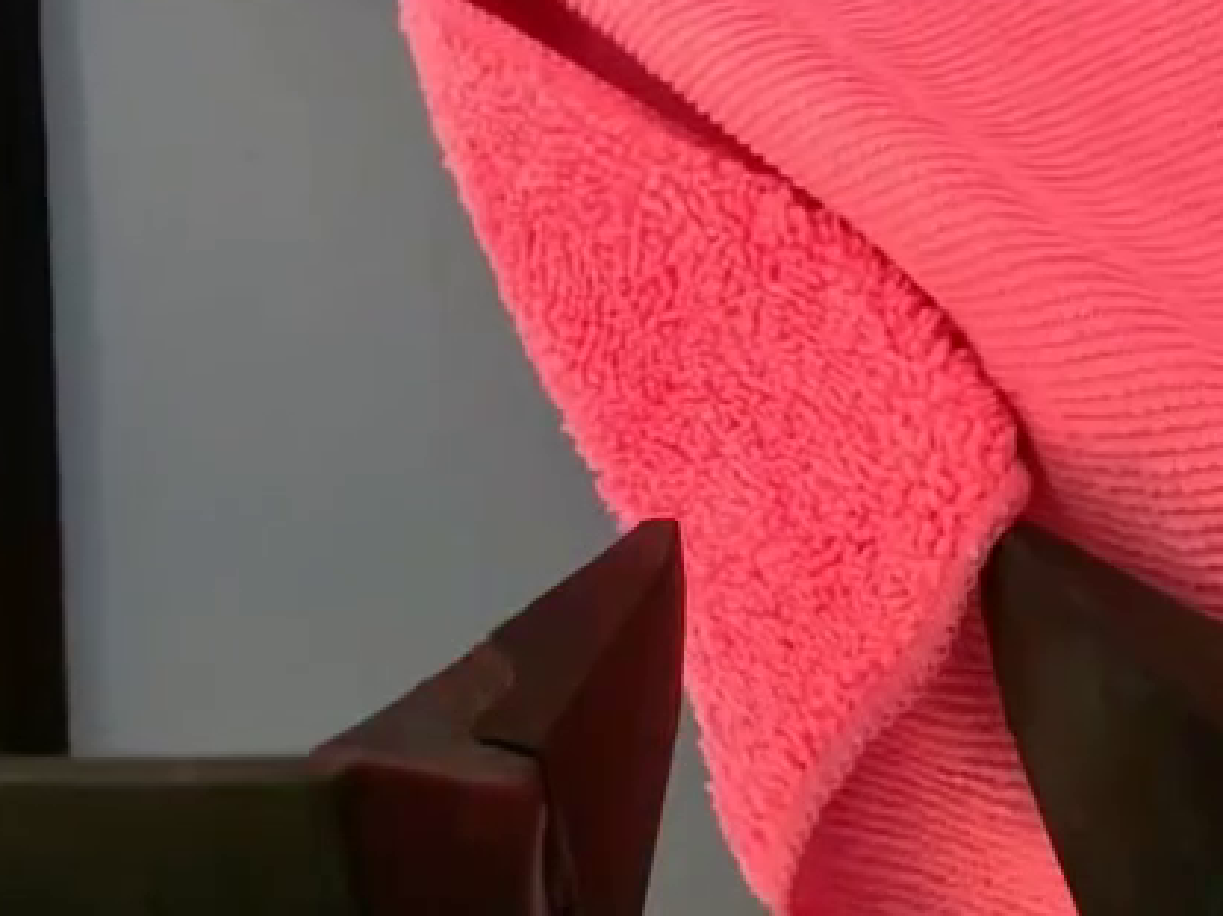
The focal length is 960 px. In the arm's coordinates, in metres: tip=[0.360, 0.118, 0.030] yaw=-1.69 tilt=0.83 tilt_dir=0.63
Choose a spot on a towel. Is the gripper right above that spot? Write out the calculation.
Towel: at (764, 422)
Spot straight below the gripper: (830, 570)
Offset right in the image ≈ -0.007 m
Offset up in the image ≈ 0.018 m
Image right, in the arm's axes = (cos(yaw), sin(yaw)) = (cos(-1.69), sin(-1.69)) = (-0.119, -0.993)
Image up, in the arm's axes = (-sin(yaw), cos(yaw)) = (0.993, -0.119)
Move = offset right × image right + offset up × image up = -0.007 × (-0.119, -0.993) + 0.018 × (0.993, -0.119) = (0.019, 0.005) m
Target = tip + move = (0.360, 0.118) + (0.019, 0.005) = (0.379, 0.123) m
Length of the move = √(0.019² + 0.005²) = 0.01965 m
Lined up (within 0.02 m)? 0.01965 < 0.02, so yes
